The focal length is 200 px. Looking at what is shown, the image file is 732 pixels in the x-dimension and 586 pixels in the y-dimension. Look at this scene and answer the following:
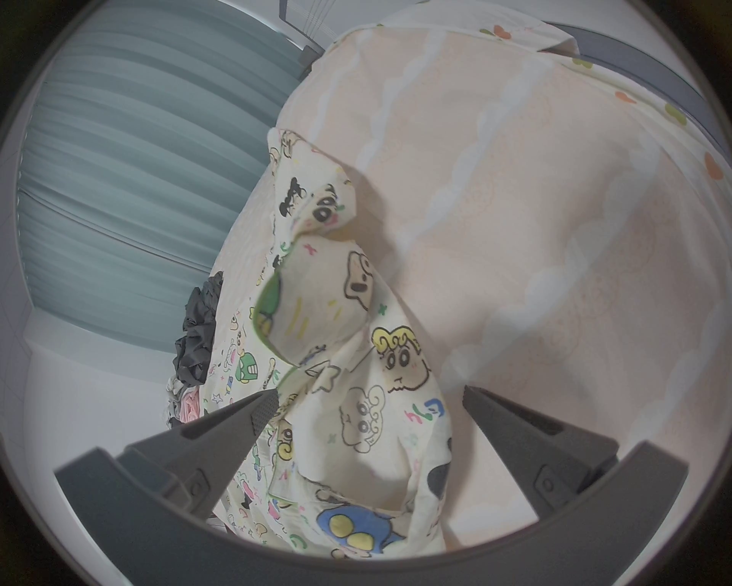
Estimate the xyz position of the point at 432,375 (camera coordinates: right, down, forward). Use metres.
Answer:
(0.033, 0.040, 0.090)

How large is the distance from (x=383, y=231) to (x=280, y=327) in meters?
0.091

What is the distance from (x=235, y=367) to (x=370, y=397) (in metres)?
0.290

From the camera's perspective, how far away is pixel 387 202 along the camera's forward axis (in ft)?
0.418

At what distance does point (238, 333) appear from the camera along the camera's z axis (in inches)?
11.68

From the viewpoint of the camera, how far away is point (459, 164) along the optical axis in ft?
0.301

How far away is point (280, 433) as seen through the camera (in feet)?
0.511

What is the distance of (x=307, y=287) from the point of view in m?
0.089

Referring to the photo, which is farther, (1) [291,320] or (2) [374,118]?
(2) [374,118]

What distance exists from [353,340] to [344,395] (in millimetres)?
35

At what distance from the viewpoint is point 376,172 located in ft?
0.427

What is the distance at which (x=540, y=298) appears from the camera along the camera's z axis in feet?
0.212

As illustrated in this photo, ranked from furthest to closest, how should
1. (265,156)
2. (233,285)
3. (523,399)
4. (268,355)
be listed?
(265,156) > (233,285) > (268,355) > (523,399)

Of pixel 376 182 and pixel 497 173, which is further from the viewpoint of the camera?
pixel 376 182

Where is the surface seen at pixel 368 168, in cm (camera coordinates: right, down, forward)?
(0.2, -9.4, 13.4)

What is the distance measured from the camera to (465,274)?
0.299ft

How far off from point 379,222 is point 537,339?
11.5cm

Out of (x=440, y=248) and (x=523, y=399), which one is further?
(x=440, y=248)

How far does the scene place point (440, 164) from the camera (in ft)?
0.327

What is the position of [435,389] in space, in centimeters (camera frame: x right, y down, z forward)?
(3.4, 4.6, 8.5)

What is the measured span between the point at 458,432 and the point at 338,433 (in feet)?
0.235

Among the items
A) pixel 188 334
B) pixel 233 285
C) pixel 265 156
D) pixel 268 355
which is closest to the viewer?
pixel 268 355

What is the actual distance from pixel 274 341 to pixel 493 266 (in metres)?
0.104
